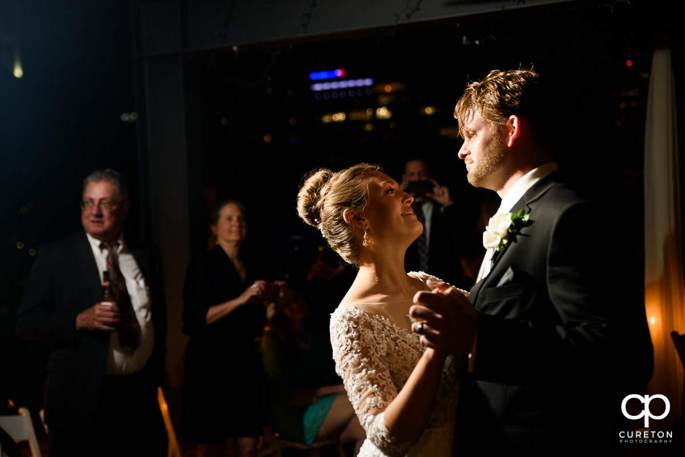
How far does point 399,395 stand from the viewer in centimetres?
135

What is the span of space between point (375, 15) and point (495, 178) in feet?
8.50

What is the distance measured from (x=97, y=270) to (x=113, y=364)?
547mm

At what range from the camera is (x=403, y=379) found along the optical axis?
5.10ft

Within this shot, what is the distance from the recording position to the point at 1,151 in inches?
138

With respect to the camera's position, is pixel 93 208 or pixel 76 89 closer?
pixel 93 208

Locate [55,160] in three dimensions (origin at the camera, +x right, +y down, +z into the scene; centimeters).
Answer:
(-209, -49, 379)

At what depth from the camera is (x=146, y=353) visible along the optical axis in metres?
3.11

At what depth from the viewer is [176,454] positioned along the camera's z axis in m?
3.31

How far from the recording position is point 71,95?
3910 millimetres

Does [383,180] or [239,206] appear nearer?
[383,180]

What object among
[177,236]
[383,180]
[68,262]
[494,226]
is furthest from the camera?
[177,236]

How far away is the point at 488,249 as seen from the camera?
152cm

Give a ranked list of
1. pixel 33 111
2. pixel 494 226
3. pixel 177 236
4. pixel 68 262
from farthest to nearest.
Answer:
pixel 177 236 > pixel 33 111 > pixel 68 262 > pixel 494 226

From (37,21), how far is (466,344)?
3.91 metres

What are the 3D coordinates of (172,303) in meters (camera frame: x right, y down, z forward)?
(-1.42, 0.62, 4.35)

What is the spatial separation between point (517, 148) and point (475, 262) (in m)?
2.43

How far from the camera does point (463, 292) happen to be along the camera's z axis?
62.0 inches

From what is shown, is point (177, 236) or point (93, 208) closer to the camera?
point (93, 208)

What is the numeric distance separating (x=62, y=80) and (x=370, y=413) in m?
3.62

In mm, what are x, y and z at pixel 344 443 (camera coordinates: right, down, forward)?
(11, 1228, 2980)

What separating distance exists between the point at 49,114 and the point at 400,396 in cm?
355

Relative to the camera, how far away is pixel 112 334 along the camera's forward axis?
2979 mm
